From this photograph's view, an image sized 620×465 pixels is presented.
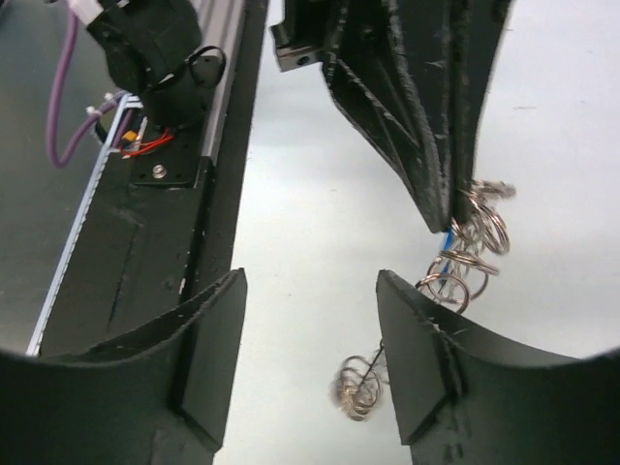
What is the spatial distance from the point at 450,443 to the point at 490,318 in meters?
0.279

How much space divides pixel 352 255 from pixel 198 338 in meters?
0.275

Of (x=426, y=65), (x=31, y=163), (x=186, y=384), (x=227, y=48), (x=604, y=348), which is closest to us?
(x=186, y=384)

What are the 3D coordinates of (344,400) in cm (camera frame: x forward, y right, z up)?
(29.9, 2.4, -13.1)

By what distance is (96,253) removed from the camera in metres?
0.368

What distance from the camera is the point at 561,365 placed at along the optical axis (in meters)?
0.041

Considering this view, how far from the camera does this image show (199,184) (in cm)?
39.8

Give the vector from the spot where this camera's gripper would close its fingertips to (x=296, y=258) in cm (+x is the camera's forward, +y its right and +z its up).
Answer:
(20.9, -1.5, -0.5)

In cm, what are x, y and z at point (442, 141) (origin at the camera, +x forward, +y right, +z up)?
(13.4, 4.5, 3.3)

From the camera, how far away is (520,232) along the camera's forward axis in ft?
1.170

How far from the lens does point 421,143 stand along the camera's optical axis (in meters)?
0.137

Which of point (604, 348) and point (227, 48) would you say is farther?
point (227, 48)

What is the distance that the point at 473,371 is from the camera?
0.060 m

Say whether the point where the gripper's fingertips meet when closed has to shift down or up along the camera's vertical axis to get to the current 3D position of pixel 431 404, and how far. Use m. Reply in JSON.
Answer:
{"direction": "down", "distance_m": 0.020}

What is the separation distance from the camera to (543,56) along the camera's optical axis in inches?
18.20

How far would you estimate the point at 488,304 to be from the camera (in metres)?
0.328

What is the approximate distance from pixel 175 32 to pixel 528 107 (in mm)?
381

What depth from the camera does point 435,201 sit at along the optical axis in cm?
14.8

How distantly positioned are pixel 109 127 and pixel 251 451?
15.42 inches

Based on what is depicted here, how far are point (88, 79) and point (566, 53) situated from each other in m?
0.612

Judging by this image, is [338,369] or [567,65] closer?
[338,369]

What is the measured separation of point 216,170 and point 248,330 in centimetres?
18.5

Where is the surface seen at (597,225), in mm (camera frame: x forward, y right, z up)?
(357, 269, 9)

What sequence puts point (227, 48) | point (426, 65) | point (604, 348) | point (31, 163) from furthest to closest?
point (227, 48) → point (31, 163) → point (604, 348) → point (426, 65)

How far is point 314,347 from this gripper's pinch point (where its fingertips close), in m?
0.187

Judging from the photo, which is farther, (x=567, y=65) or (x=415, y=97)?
(x=567, y=65)

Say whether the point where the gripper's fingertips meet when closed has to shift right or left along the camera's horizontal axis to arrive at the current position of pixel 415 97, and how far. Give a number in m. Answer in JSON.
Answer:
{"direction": "right", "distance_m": 0.034}
